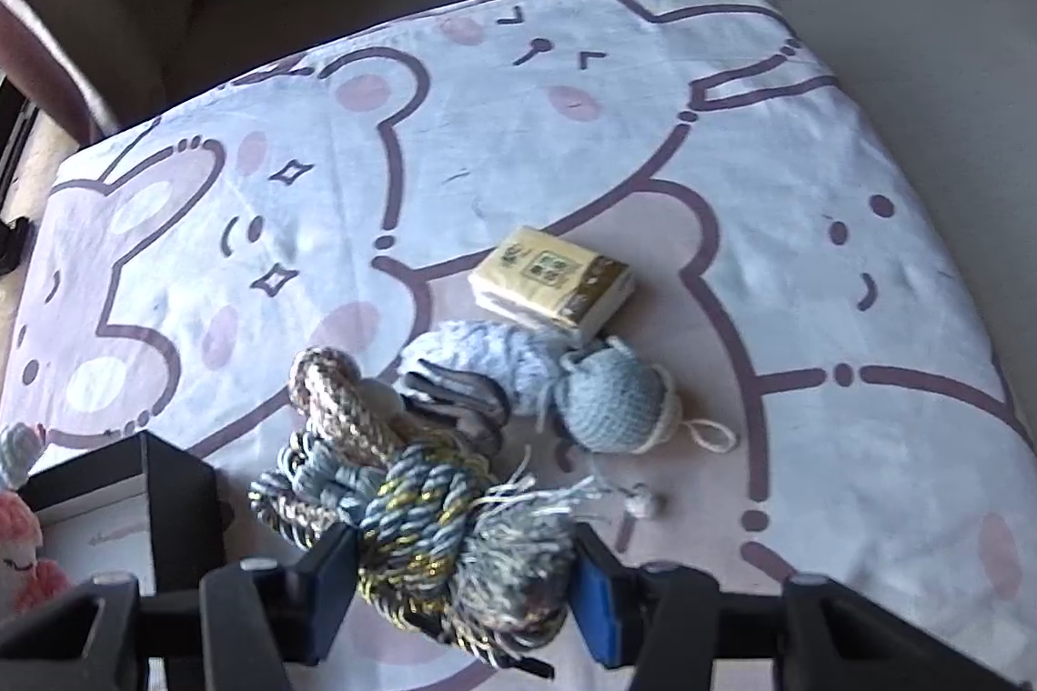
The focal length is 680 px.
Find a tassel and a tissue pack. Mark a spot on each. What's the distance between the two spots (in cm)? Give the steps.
Tassel: pixel (434, 514), depth ≈ 13.1 cm
Tissue pack: pixel (552, 282), depth ≈ 35.5 cm
Gap in the image plane ≈ 9.2 cm
Depth gap = 35.5 - 13.1 = 22.4 cm
Straight-line distance = √(gap in the image plane² + depth gap²) = √(9.2² + 22.4²) = 24.2 cm
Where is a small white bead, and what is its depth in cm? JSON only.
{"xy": [643, 502], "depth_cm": 31.6}
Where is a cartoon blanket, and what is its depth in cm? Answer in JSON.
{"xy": [770, 195], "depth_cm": 38.5}
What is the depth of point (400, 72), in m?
0.511
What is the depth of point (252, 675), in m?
0.065
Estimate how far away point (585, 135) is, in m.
0.438
